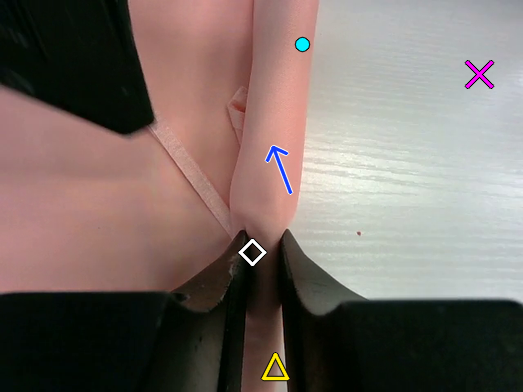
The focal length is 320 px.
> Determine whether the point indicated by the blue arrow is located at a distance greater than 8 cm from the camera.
Yes
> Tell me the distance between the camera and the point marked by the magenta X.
The point marked by the magenta X appears at a camera distance of 17.0 cm.
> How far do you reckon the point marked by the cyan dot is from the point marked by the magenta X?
Going straight from the point marked by the cyan dot to the point marked by the magenta X covers 9.9 cm.
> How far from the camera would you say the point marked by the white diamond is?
Relative to the camera, the point marked by the white diamond sits at a depth of 13.8 cm.
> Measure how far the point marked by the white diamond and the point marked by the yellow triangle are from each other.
As the crow flies, the point marked by the white diamond to the point marked by the yellow triangle is 5.7 cm.
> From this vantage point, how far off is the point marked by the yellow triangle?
Relative to the camera, the point marked by the yellow triangle sits at a depth of 14.7 cm.
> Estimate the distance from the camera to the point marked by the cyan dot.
From the viewpoint of this photo, the point marked by the cyan dot is 15.2 cm away.
